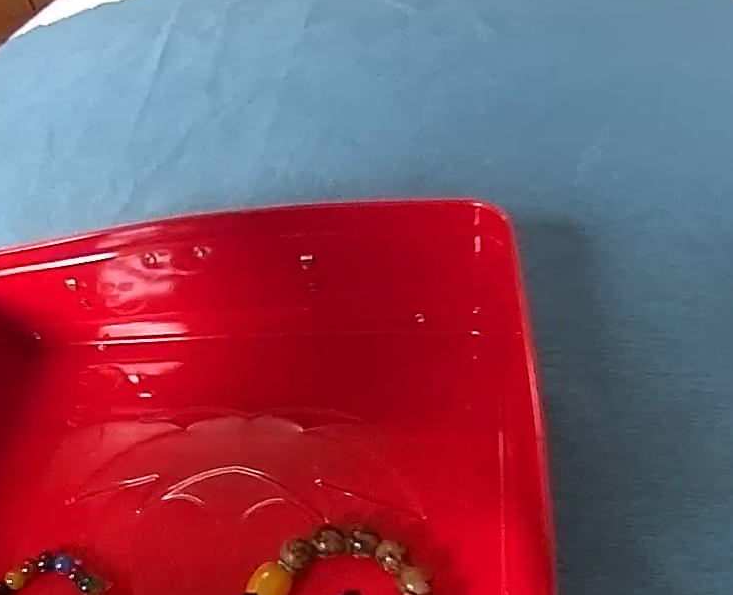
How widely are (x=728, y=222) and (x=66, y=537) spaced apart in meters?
0.350

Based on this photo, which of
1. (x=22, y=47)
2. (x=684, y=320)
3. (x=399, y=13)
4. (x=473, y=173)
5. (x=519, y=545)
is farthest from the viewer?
(x=22, y=47)

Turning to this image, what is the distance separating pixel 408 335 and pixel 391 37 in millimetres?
320

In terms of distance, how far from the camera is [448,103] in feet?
1.259

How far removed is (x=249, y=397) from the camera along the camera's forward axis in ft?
0.777

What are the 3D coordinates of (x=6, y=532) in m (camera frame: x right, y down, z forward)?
(-0.144, 0.088, 0.204)

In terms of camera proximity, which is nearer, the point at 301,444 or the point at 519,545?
the point at 519,545

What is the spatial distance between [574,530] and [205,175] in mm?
277

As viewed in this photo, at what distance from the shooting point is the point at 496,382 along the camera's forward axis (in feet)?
0.742

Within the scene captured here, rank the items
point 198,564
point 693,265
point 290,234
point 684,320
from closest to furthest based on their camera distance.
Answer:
point 198,564
point 290,234
point 684,320
point 693,265

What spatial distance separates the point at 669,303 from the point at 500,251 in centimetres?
10.9

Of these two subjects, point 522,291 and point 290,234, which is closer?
point 522,291

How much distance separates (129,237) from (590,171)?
240 millimetres

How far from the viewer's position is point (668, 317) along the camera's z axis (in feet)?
0.816

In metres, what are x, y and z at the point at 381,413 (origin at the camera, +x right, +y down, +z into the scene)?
(0.006, 0.043, 0.226)

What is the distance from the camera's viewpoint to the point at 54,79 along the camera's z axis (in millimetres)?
534

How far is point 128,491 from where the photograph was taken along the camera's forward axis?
21.3 centimetres

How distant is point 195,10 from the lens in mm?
597

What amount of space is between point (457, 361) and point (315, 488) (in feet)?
0.245

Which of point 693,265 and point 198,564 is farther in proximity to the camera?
point 693,265

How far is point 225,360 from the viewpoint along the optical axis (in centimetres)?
25.1

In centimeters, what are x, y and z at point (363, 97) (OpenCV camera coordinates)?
(0.1, -13.4, 39.8)

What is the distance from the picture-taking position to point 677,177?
32.1cm
